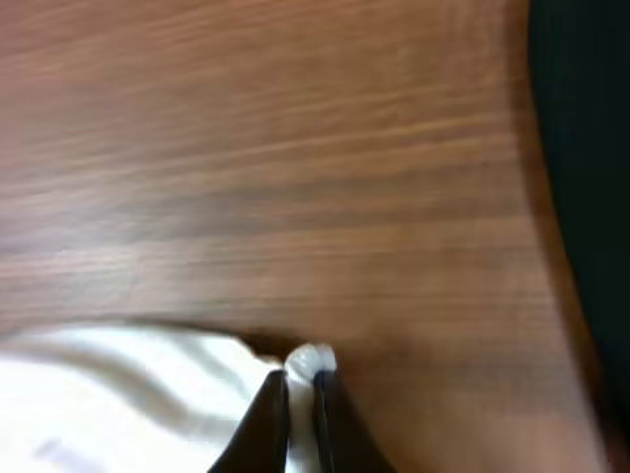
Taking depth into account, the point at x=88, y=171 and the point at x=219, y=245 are 2 inches apart.
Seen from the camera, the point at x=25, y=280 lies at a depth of 5 inches.
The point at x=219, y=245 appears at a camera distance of 5 inches.
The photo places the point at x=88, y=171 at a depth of 5 inches.
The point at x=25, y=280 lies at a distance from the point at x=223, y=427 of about 3 inches.
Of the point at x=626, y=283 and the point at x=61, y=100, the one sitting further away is the point at x=61, y=100.
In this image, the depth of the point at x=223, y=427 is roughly 4 inches.
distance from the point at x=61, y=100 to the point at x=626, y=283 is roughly 6 inches
